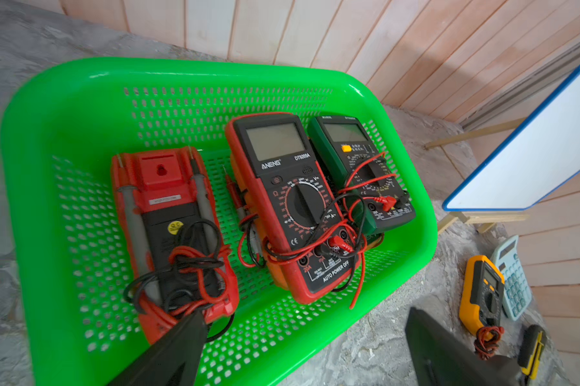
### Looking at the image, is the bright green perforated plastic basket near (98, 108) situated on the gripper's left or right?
Left

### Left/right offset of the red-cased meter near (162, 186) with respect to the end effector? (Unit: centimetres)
Left by 13.0 cm

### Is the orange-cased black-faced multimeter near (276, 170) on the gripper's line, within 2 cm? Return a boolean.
False

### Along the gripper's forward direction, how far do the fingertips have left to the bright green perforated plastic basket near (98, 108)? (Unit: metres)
0.130 m

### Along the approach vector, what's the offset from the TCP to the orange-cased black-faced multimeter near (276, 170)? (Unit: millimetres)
141 mm

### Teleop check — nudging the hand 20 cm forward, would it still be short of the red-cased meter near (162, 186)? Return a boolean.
False

